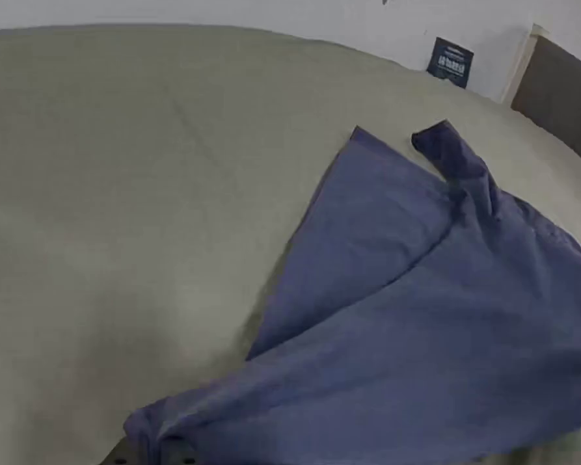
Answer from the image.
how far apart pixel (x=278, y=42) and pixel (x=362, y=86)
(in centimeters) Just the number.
21.1
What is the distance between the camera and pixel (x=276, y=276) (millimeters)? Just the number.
235
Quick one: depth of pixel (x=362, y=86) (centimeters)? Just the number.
62.4
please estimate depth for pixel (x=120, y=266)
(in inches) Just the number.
7.8
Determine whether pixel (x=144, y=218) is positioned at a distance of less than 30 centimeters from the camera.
Yes.
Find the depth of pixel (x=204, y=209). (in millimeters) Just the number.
256
